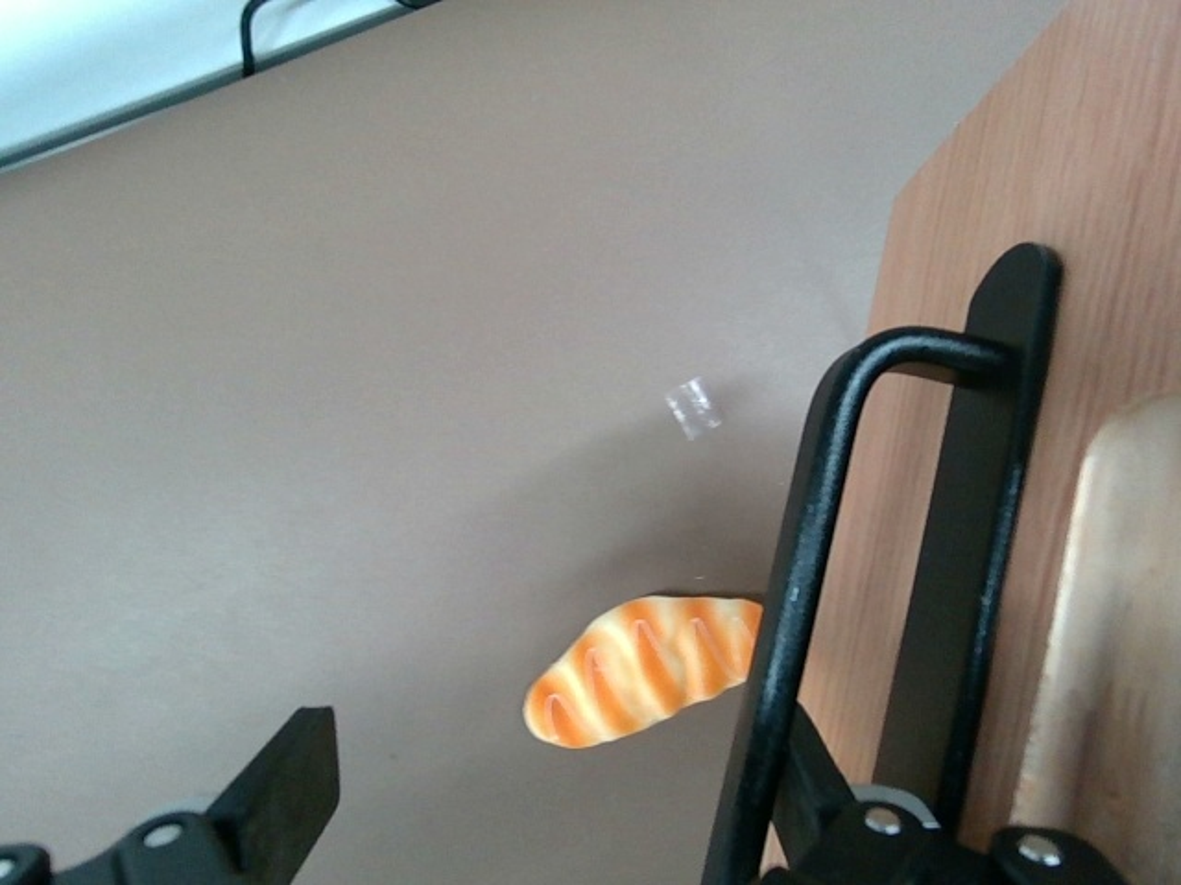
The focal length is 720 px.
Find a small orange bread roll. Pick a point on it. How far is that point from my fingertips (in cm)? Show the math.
Where the fingertips would meet: at (542, 681), depth ~ 16.3 cm
Small orange bread roll: at (637, 673), depth ~ 37.7 cm
Ahead = object depth - fingertip depth = 37.7 - 16.3 = 21.4 cm
Right of the fingertips ~ 3.4 cm
Down from the fingertips ~ 6.4 cm
Distance = sqrt(ahead**2 + right**2 + down**2) = sqrt(21.4**2 + 3.4**2 + 6.4**2) = 22.6 cm
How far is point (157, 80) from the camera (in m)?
0.42
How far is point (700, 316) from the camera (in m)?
0.41
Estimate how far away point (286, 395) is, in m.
0.41
